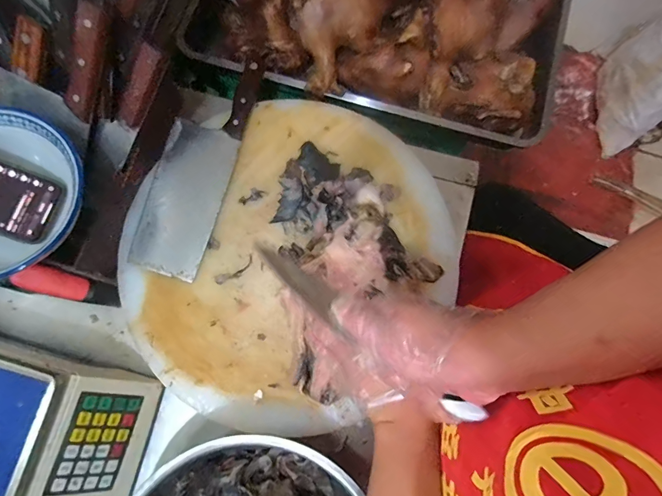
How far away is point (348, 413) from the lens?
18.84 inches

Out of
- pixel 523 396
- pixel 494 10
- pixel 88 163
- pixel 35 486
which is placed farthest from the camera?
pixel 494 10

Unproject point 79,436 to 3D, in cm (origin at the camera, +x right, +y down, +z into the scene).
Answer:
(-28.5, 21.4, 41.2)

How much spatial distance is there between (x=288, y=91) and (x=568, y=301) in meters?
0.478

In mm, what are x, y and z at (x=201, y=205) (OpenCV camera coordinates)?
(-179, -59, 510)

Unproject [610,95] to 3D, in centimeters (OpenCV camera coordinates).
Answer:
(93.6, -51.6, 135.5)

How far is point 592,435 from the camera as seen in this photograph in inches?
9.40

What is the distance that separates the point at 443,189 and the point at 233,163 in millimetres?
300

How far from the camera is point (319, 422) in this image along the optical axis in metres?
0.481

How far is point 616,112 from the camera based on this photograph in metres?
1.377

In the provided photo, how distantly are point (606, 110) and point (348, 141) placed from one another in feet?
4.263

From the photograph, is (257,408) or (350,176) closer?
(257,408)

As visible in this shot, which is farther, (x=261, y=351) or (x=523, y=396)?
(x=261, y=351)

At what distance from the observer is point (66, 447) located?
40.4 centimetres

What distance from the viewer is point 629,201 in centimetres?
138.3

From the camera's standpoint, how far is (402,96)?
590 millimetres

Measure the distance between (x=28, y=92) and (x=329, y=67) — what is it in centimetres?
38.8

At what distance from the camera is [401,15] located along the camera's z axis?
64.0 cm

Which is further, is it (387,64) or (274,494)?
(387,64)

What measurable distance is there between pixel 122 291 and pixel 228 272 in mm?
144

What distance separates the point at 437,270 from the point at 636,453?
11.88 inches

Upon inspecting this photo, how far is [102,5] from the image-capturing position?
388 millimetres

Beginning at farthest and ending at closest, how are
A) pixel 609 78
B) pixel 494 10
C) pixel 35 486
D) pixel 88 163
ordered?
pixel 609 78, pixel 494 10, pixel 88 163, pixel 35 486
